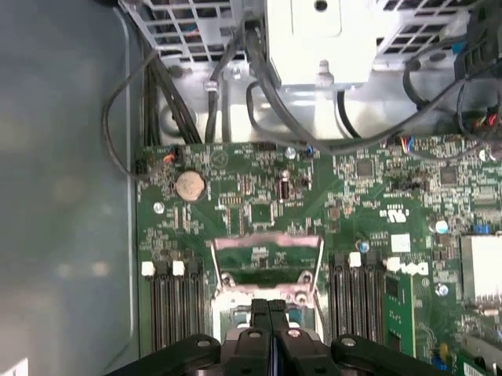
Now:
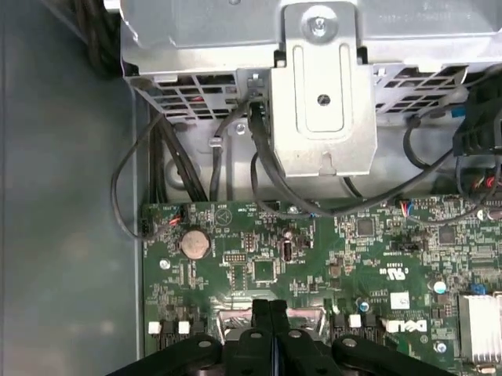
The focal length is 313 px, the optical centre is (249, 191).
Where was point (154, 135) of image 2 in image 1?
[148, 79]
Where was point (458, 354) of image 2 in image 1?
[460, 297]
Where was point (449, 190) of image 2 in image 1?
[451, 131]
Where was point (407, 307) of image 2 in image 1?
[408, 250]
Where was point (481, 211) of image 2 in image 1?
[483, 151]
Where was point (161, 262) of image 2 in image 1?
[156, 205]
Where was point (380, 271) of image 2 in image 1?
[380, 213]
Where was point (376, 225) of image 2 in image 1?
[375, 167]
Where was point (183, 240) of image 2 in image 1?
[178, 181]
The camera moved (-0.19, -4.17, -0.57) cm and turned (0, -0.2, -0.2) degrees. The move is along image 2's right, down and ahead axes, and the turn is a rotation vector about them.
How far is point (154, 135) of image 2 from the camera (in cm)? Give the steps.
Same point in image 1: (148, 79)
Lens distortion: small
With the camera's turn undone = (148, 79) rotated by (0, 0.2, 0.2) degrees = (150, 79)
Shift in y = 79 - 135 = -56 px
Pixels from centre = 79 - 191 = -112 px
Depth = (focal length · move down - pixels from centre · move ahead) / shift = (313 · (-4.17) - (-112) · (-0.57)) / (-56) = (-1305.21 - 63.84) / (-56) = -1369.05 / (-56) = 24.4 cm
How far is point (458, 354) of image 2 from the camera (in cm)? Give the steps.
Same point in image 1: (460, 297)
Lens distortion: small
With the camera's turn undone = (460, 297) rotated by (0, 0.2, 0.2) degrees = (461, 298)
Shift in y = 298 - 354 = -56 px
Pixels from centre = 298 - 191 = 107 px
Depth = (focal length · move down - pixels from centre · move ahead) / shift = (313 · (-4.17) - 107 · (-0.57)) / (-56) = (-1305.21 - (-60.99)) / (-56) = -1244.22 / (-56) = 22.2 cm
